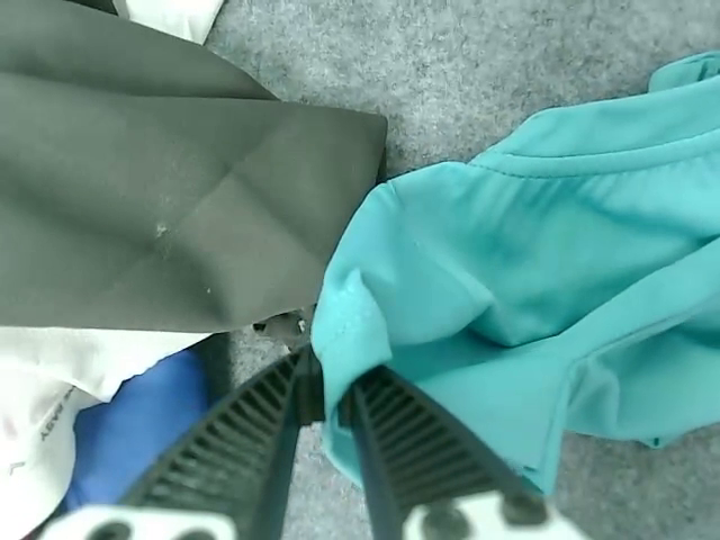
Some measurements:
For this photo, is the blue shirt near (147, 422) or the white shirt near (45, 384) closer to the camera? The nearer one is the white shirt.
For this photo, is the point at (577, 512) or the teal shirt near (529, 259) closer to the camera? The nearer one is the teal shirt near (529, 259).
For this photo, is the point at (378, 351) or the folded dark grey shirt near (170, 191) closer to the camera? The nearer one is the point at (378, 351).
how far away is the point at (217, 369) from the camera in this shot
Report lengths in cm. Roughly 22.3 cm from the viewpoint.
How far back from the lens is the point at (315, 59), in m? Roughly 0.223 m from the viewpoint.
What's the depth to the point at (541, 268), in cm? Estimated at 18.1 cm.
